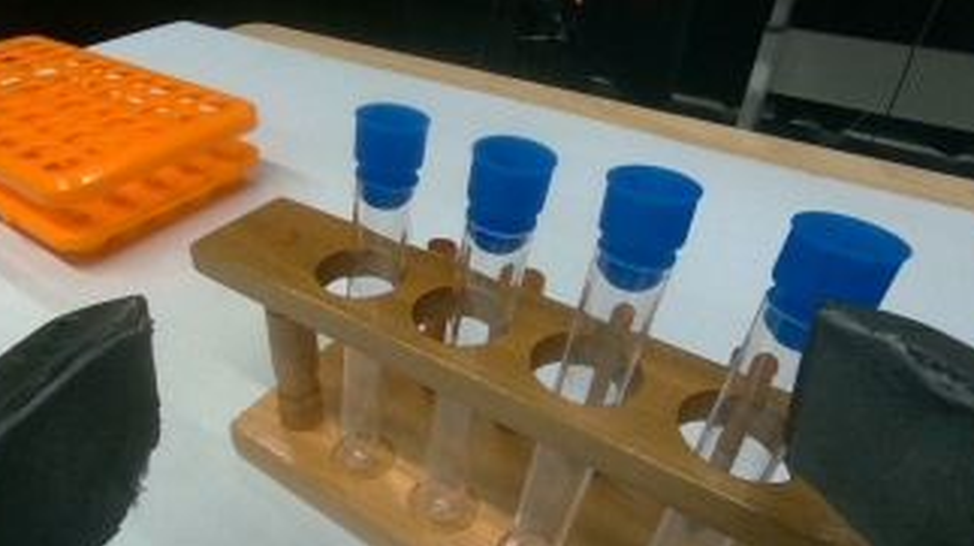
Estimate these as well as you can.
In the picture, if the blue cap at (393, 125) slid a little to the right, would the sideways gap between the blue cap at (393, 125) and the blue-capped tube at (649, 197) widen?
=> no
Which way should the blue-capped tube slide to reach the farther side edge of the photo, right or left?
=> left
